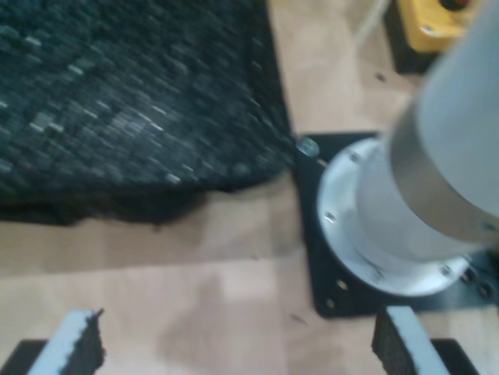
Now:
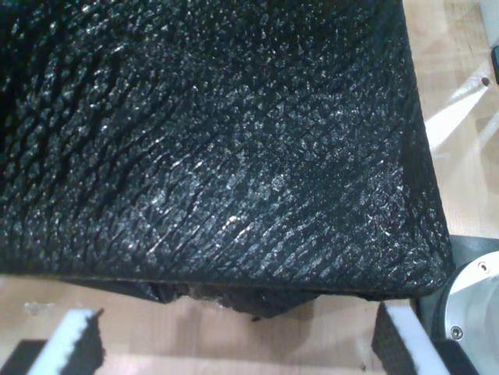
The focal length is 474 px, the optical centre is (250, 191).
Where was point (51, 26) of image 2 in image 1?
out of view
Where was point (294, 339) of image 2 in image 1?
[193, 242]
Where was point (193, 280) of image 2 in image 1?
[66, 193]
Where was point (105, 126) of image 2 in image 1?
out of view
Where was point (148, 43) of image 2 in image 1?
out of view
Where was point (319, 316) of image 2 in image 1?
[214, 220]
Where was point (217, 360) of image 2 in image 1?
[124, 269]
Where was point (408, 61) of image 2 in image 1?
out of view
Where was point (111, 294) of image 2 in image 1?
[20, 226]
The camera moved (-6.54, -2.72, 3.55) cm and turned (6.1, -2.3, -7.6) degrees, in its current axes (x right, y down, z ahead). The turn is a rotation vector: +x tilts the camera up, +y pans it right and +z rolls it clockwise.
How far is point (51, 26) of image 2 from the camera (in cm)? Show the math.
Same point in image 1: out of view, so can't triangulate
Depth by eye ≈ 29.1 cm
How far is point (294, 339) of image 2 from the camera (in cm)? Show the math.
Same point in image 1: (193, 242)
Lens distortion: small
With the camera's turn undone = (193, 242) rotated by (-6.1, 2.3, 7.6) degrees = (202, 286)
Shift in x = 202 - 294 = -92 px
Pixels from centre = 202 - 250 = -48 px
Depth = (focal length · move right - pixels from centre · move ahead) / shift = (474 · (-6.54) - (-48) · 3.55) / (-92) = (-3099.96 - (-170.4)) / (-92) = -2929.56 / (-92) = 31.8 cm
